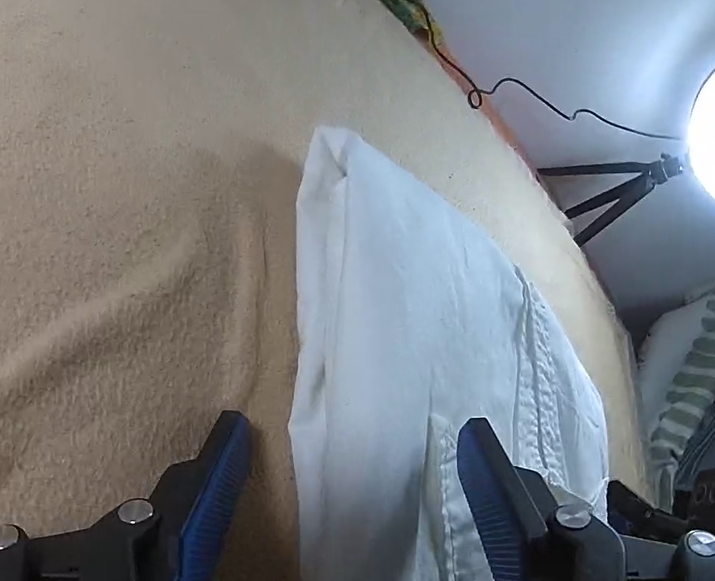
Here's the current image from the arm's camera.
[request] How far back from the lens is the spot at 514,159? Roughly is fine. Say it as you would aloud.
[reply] Forty-nine centimetres.
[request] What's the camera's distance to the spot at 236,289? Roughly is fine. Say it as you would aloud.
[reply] Fourteen centimetres.
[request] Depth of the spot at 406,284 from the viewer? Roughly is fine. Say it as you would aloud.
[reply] Fifteen centimetres.
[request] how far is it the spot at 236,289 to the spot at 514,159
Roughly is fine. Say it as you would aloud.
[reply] Forty-four centimetres.
